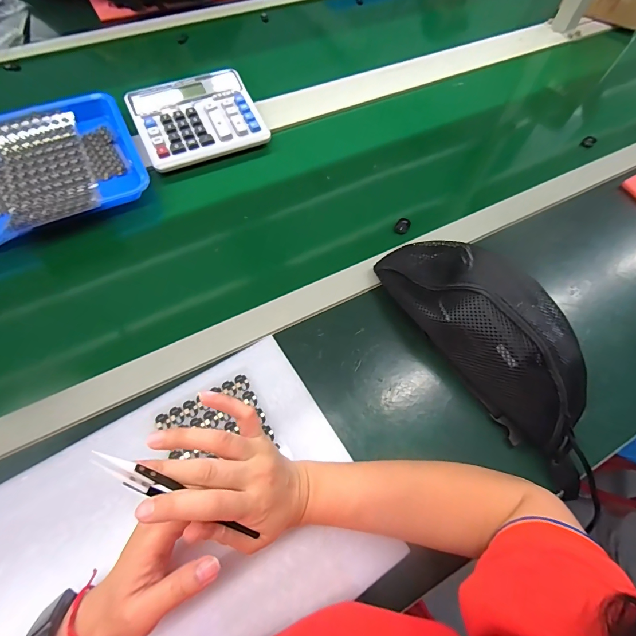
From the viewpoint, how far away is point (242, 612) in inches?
11.81

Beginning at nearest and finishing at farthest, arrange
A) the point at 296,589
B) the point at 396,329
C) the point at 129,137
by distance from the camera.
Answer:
the point at 296,589 → the point at 396,329 → the point at 129,137

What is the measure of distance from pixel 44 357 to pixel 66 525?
116.8 cm

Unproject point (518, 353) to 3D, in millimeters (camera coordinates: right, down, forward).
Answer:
(201, 36, 347)

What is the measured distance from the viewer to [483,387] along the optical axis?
0.389 meters

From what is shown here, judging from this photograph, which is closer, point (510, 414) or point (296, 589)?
point (296, 589)

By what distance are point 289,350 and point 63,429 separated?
247mm

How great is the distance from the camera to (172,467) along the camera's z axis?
0.234 meters

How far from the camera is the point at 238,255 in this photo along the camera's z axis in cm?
90.7

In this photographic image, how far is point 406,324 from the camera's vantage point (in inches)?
17.24

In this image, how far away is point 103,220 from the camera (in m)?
0.514

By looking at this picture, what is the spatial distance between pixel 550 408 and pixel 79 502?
1.550 feet

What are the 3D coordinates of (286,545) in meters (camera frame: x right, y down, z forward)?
(-0.030, 0.211, 0.323)

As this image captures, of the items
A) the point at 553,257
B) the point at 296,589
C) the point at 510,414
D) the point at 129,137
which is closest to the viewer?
the point at 296,589

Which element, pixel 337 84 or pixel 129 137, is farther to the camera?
pixel 337 84

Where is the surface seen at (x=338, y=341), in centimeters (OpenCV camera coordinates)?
(2.5, 2.8, 42.5)

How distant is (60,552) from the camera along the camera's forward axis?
0.312 m

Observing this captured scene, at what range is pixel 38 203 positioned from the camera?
1.591 ft

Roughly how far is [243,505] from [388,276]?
12.31 inches

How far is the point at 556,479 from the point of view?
14.28 inches

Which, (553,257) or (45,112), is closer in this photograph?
(45,112)

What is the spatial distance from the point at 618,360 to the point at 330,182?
0.704 metres

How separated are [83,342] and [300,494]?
1.282 m
